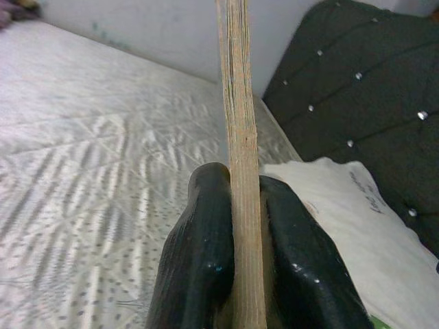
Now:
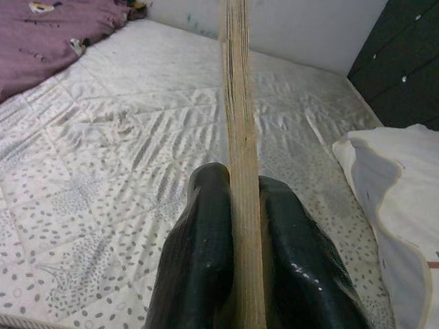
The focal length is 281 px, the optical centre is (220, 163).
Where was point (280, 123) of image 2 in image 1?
[198, 155]
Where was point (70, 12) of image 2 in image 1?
out of view
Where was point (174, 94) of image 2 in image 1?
[70, 124]
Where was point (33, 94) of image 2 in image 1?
out of view
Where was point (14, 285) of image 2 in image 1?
out of view
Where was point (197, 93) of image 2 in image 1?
[102, 121]
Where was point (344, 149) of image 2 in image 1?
hidden
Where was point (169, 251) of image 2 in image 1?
on the gripper
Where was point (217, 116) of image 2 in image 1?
[125, 152]
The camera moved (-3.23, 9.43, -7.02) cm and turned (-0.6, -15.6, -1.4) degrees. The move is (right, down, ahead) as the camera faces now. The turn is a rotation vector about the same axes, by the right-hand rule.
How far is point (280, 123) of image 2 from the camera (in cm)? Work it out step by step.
Match in image 1: (198, 155)
Lens distortion: small
Corrected for the turn = (198, 155) rotated by (0.6, 15.6, 1.4) degrees = (275, 152)
Disparity in y = 152 - 123 = 29 px
Pixels from centre = 152 - 163 = -11 px
Depth = (focal length × move down - pixels from centre × move ahead) / disparity = (281 × 9.43 - (-11) × (-7.02)) / 29 = (2649.83 - 77.22) / 29 = 2572.61 / 29 = 88.7 cm
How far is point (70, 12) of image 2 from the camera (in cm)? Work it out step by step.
Match in image 1: out of view, so can't triangulate
Estimated depth ≈ 106.0 cm
